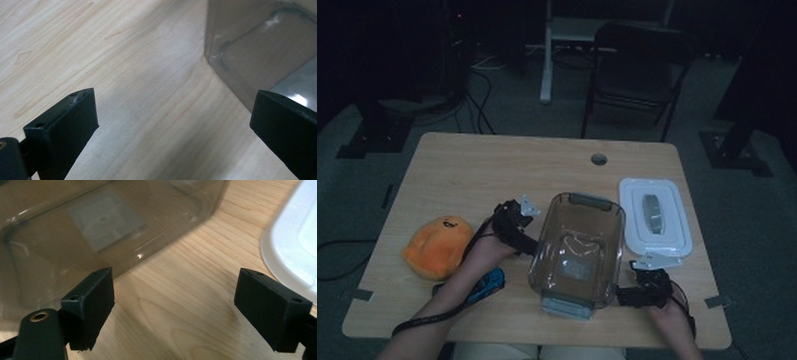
whether the point at (205,199) is farther from the viewer than the point at (153,250) Answer: Yes.
whether the point at (180,282) is farther from the viewer than the point at (222,190) Answer: No.
whether the point at (157,220) is farther from the viewer than the point at (259,337) Answer: Yes.
How much distance separates the camera from the point at (222,220) (mm)? Roughly is fine. Tell me briefly. Answer: Looks like 145 mm.
